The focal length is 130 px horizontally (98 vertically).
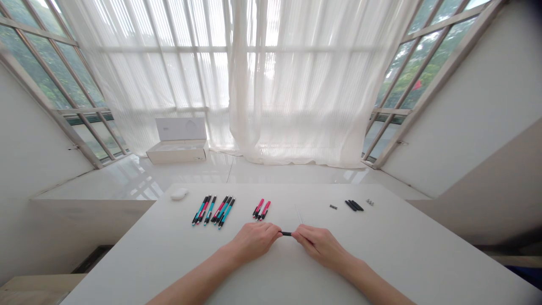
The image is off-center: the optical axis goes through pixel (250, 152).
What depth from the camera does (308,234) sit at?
301 millimetres

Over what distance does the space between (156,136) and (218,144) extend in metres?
0.472

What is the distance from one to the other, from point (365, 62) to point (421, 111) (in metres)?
0.465

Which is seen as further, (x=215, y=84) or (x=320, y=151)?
(x=320, y=151)

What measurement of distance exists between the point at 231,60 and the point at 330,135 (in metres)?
0.869

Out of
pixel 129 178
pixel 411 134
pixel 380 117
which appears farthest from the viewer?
pixel 129 178

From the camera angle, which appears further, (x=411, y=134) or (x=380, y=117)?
(x=380, y=117)

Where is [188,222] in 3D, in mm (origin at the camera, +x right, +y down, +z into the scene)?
(-186, 279, 396)

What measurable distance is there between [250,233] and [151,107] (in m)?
1.125

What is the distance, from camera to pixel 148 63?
0.765 meters

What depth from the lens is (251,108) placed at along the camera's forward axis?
86.7 centimetres

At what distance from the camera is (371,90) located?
2.527 ft

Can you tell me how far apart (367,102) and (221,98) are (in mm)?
922

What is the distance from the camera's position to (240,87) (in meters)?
0.792

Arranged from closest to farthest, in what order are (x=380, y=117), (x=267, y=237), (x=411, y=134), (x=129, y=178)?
(x=267, y=237) → (x=411, y=134) → (x=380, y=117) → (x=129, y=178)

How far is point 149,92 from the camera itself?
0.862 m

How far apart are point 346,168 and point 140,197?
173.9cm

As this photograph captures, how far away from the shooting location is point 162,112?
952mm

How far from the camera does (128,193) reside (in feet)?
3.463

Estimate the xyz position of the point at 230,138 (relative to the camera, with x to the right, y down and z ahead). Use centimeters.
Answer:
(-15.9, -14.3, 105.6)

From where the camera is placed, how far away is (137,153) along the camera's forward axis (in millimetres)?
1012

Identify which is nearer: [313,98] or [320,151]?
[313,98]

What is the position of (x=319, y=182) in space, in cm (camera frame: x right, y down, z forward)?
(65.4, 38.1, 124.9)
